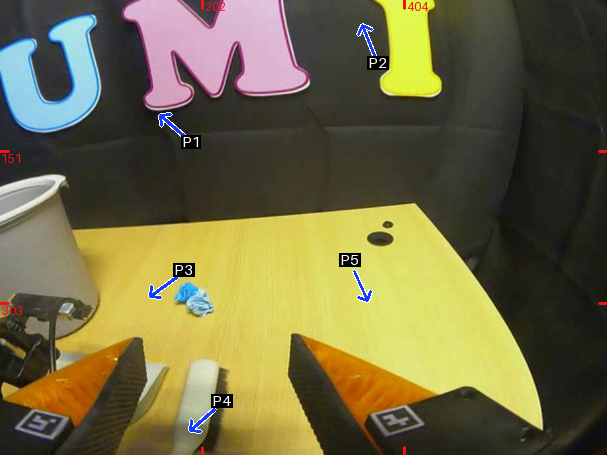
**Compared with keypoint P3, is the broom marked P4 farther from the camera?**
no

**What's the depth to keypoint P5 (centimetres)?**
47.3 cm

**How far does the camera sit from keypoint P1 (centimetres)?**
56.8 cm

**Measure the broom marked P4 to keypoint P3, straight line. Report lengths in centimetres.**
31.1 cm

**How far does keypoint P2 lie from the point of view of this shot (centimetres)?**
51.8 cm

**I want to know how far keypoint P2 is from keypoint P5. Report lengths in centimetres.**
58.5 cm

